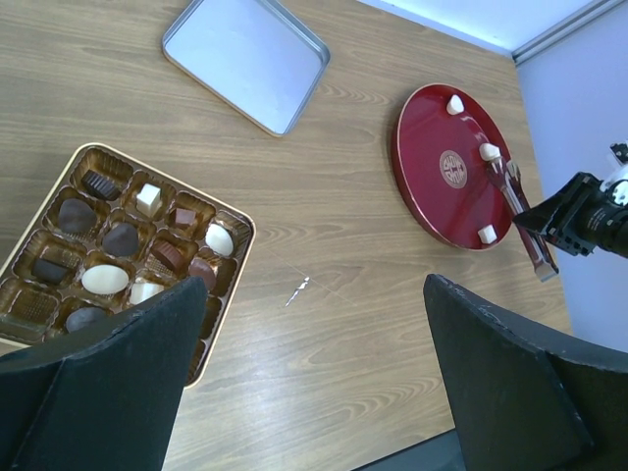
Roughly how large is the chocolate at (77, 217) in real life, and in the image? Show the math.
Actual size ≈ 3.1 cm
Edges: (77, 199), (77, 233)
Size in pixels = 233 - 199 = 34 px
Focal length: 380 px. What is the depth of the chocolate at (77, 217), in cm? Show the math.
Distance = focal length × actual size / size in pixels = 380 × 3.1 / 34 = 34.6 cm
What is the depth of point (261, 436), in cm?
42.6
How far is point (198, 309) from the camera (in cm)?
14.0
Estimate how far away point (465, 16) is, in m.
0.770
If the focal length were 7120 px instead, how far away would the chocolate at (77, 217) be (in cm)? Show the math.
Distance = focal length × actual size / size in pixels = 7120 × 3.1 / 34 = 649.2 cm
